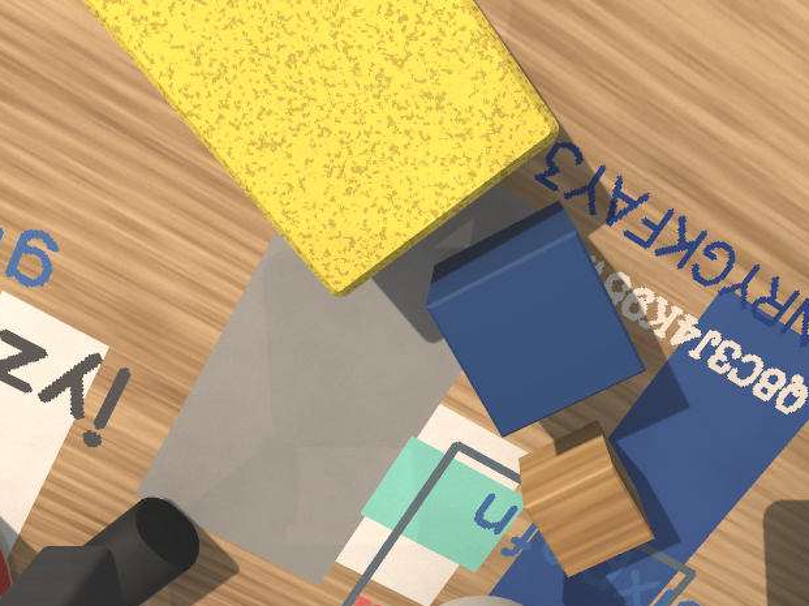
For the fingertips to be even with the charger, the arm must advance 10.0 cm.
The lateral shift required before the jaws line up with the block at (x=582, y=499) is 1.8 cm to the right.
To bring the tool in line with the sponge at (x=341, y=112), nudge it left.
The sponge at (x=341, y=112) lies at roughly 14.9 cm from the camera.
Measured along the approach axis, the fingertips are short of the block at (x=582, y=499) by 9.5 cm.
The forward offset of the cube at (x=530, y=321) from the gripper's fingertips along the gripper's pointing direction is 8.5 cm.
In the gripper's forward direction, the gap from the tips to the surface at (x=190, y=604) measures 11.9 cm.
